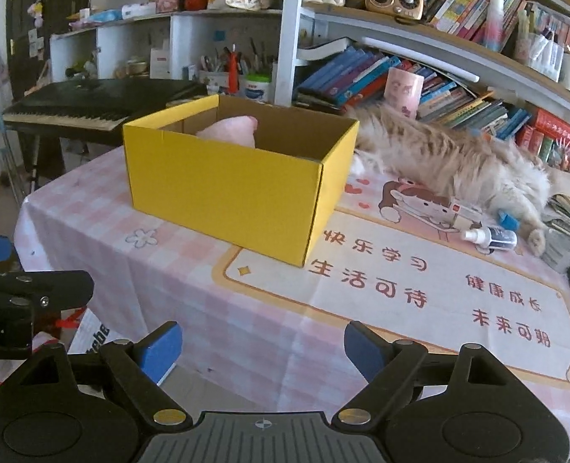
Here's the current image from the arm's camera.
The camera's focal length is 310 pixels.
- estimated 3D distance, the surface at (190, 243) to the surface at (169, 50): 86.7 cm
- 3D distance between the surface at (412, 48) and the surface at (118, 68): 106.5 cm
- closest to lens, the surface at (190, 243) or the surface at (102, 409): the surface at (102, 409)
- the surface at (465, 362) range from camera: 7.2 cm
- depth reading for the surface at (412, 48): 70.0 cm
